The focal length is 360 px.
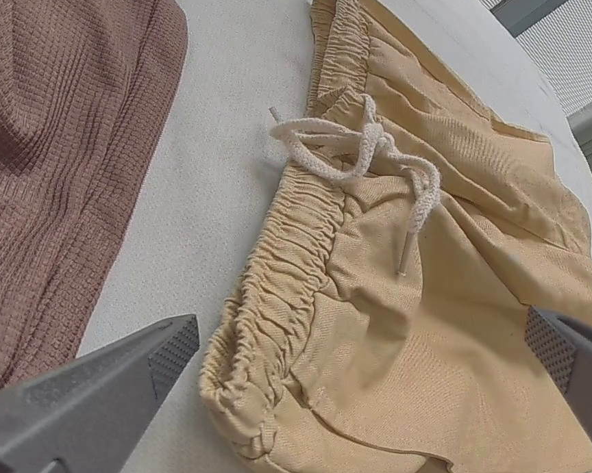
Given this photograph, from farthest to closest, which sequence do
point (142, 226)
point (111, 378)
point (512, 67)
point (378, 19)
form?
point (512, 67), point (378, 19), point (142, 226), point (111, 378)

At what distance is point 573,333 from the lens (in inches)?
2.80

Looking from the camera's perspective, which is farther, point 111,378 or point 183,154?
point 183,154

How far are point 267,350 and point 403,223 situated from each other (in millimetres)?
83

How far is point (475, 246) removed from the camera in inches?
7.92

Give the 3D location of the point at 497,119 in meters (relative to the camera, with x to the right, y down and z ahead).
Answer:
(0.258, -0.142, 0.389)

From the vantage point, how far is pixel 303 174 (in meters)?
0.165

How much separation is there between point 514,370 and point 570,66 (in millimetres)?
1693

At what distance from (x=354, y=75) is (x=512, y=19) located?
136.8 centimetres

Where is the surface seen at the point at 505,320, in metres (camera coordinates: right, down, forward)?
(0.141, 0.065, 0.224)

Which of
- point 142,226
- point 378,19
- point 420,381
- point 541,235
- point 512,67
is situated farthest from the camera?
point 512,67

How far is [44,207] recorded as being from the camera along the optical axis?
102 millimetres

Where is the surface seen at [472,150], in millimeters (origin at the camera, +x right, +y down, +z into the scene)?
(110, -50, 198)

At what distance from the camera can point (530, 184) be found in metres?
0.218

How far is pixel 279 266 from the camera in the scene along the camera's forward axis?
135mm

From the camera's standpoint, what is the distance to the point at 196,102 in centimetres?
16.8

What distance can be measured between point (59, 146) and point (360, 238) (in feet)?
0.404

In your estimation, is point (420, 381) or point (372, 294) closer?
point (372, 294)

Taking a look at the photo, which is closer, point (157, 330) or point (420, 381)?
point (157, 330)

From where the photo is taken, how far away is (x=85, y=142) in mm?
121

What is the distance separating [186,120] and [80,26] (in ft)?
0.208

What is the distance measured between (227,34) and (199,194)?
10.7 cm

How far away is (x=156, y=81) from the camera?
0.483ft
